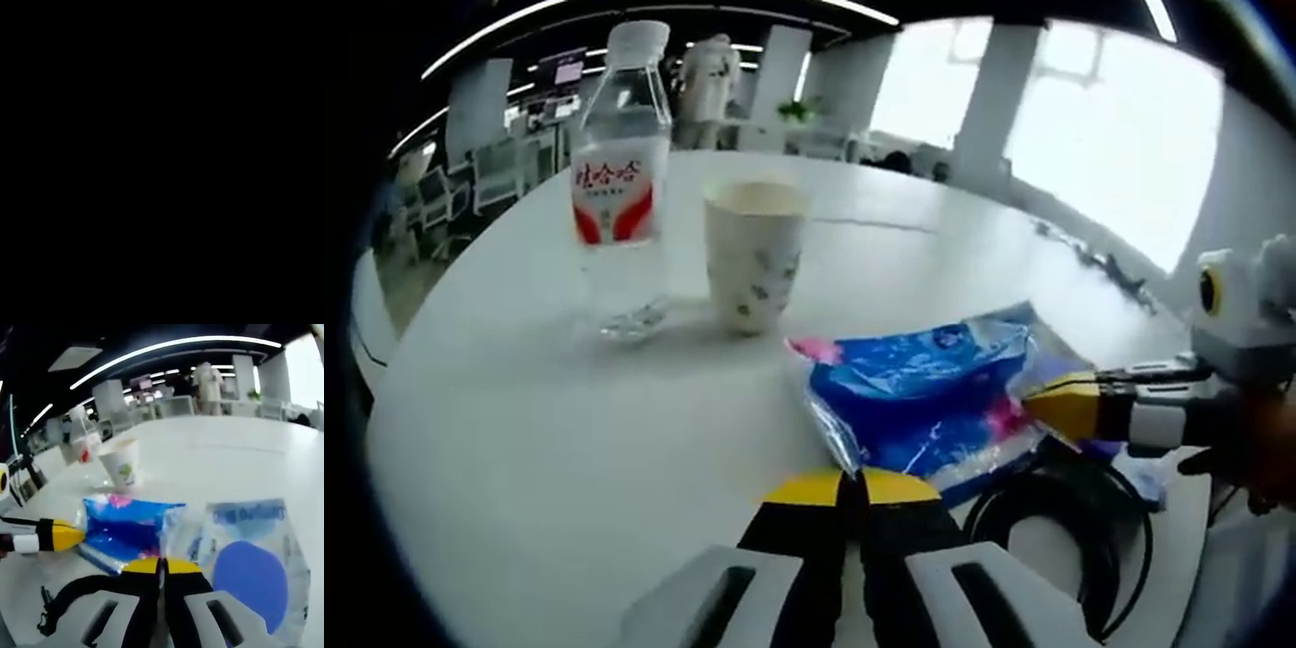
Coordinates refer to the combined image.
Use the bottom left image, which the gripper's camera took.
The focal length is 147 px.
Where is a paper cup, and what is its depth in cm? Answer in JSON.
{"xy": [121, 464], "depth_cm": 22.5}
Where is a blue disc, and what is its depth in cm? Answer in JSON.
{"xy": [246, 562], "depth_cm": 10.5}
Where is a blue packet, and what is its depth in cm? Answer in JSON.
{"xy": [128, 528], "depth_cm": 15.2}
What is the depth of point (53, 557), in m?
0.160
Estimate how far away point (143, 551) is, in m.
0.149
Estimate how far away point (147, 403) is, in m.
3.021
